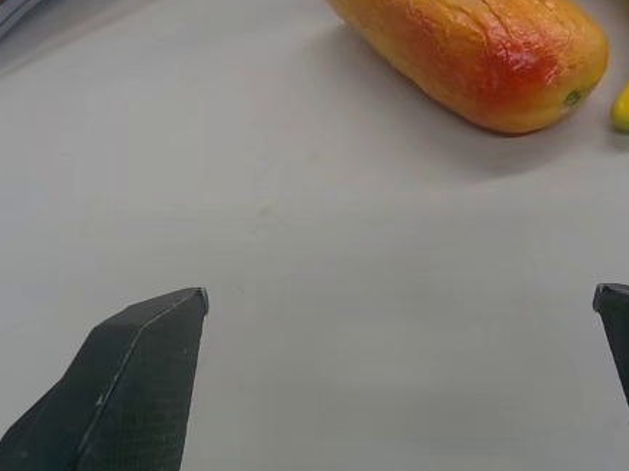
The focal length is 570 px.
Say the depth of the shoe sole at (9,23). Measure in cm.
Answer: about 32.7 centimeters
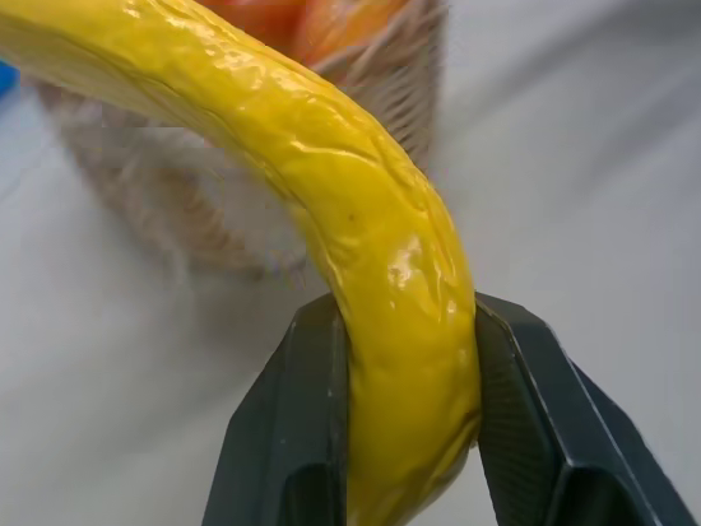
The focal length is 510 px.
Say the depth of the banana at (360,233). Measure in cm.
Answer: about 7.9 centimeters
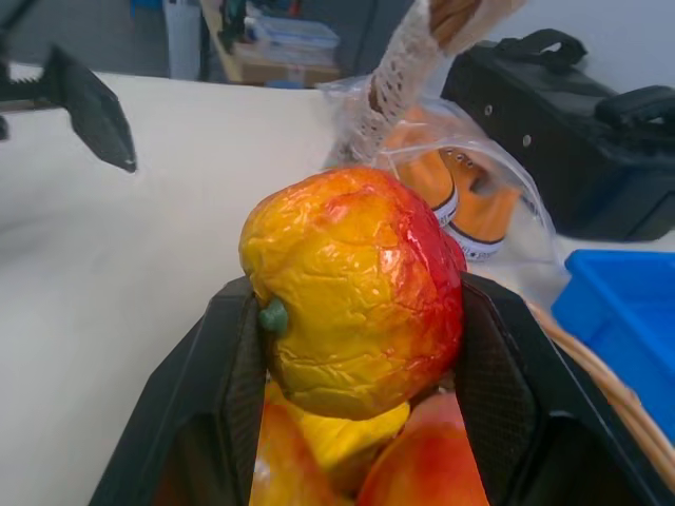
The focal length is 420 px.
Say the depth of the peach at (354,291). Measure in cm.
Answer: about 7.3 centimeters
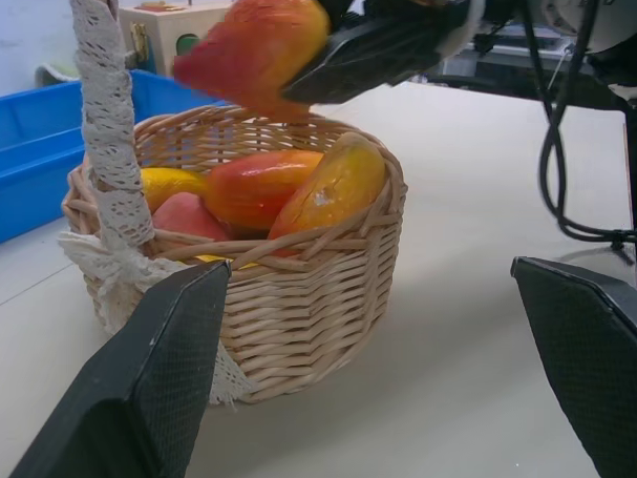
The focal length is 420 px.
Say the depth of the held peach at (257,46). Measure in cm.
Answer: about 18.1 centimeters
